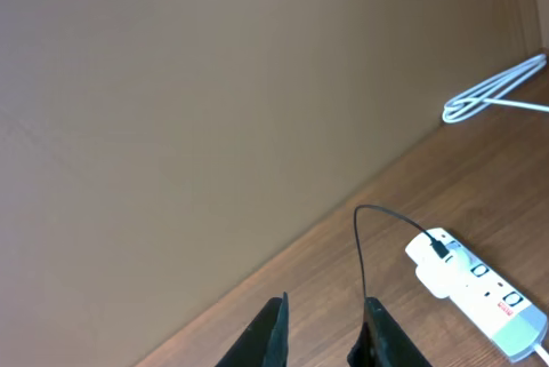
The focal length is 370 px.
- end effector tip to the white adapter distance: 426 mm
